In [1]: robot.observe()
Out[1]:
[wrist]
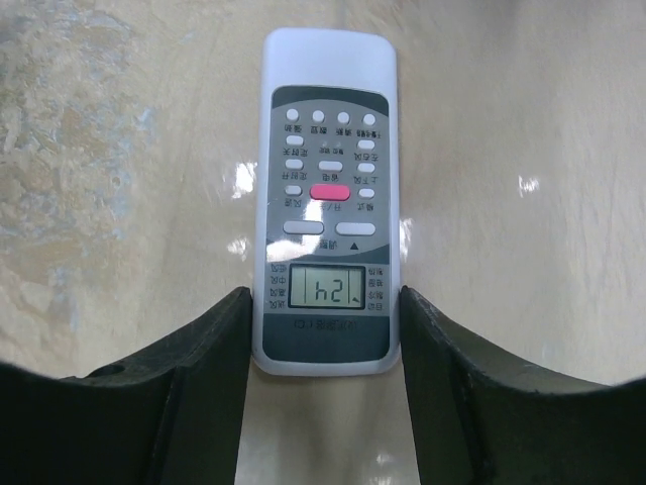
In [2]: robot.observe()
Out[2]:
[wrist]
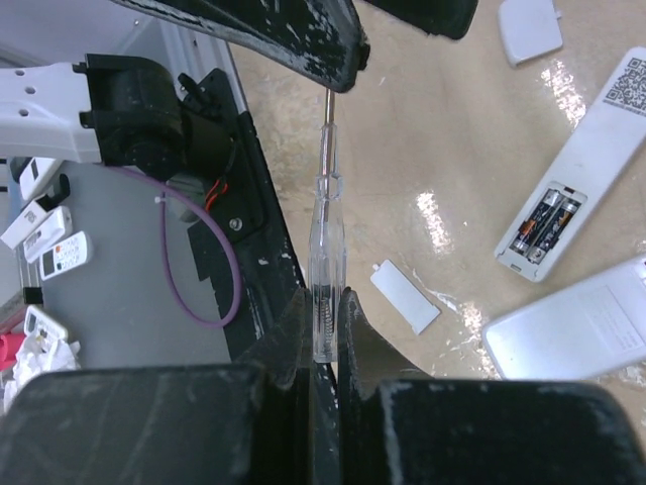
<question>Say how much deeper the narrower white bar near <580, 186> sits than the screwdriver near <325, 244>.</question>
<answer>10.4 cm</answer>
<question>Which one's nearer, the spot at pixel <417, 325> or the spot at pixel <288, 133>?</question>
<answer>The spot at pixel <417, 325></answer>
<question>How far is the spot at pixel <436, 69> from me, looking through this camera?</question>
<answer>31.7 cm</answer>
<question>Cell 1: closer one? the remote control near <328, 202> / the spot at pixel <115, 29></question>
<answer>The remote control near <328, 202></answer>
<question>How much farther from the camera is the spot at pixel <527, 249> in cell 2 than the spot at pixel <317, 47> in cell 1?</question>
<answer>10.2 cm</answer>
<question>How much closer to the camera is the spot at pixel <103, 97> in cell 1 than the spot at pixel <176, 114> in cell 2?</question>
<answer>15.8 cm</answer>
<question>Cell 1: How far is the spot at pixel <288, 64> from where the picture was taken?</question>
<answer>15.3 cm</answer>
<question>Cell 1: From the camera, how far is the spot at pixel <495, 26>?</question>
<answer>17.6 cm</answer>
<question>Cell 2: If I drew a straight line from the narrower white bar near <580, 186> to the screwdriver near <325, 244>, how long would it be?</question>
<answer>19.0 cm</answer>
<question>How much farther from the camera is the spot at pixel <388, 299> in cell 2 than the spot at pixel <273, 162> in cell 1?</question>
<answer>18.3 cm</answer>
